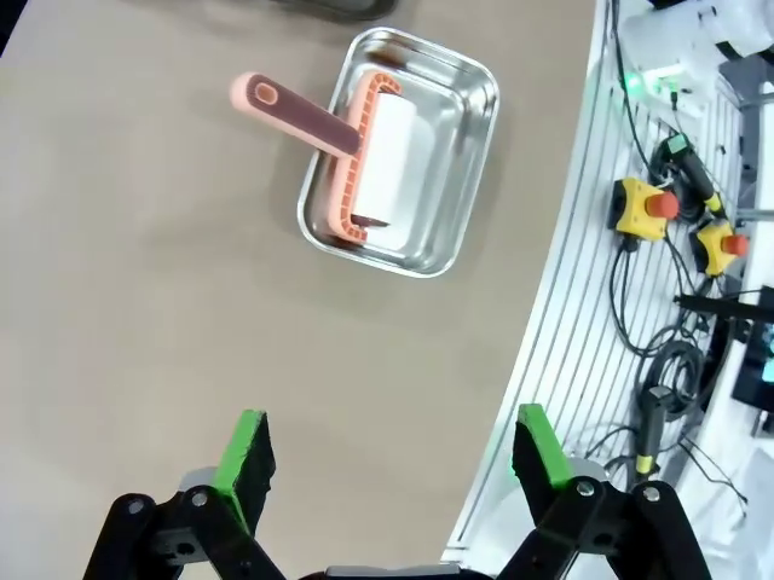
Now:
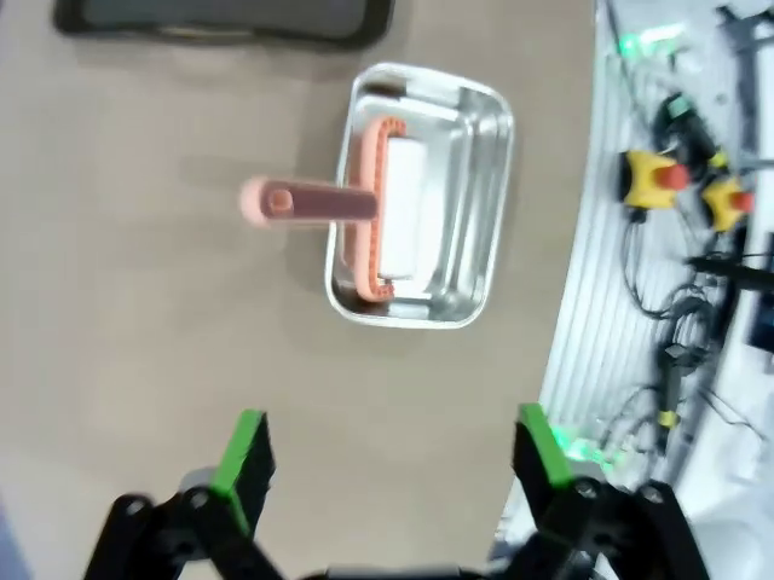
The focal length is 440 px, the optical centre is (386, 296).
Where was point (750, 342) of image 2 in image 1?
[739, 397]
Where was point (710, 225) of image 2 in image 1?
[704, 268]
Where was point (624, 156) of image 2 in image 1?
[619, 184]
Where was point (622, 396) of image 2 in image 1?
[599, 434]
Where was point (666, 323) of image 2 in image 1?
[653, 362]
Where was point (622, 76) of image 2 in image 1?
[624, 110]
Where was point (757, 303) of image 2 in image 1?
[749, 358]
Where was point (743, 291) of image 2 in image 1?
[734, 342]
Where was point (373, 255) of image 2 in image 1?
[348, 191]
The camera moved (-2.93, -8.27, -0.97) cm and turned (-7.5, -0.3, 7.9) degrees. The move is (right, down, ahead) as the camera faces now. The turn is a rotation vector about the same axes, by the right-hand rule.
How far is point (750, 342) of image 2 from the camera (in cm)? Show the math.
Match in image 1: (739, 397)
Lens distortion: too large to triangulate
Depth by eye ≈ 70.0 cm
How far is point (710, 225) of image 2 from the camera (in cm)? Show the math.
Match in image 1: (704, 268)
Lens distortion: too large to triangulate
Depth by eye ≈ 65.4 cm
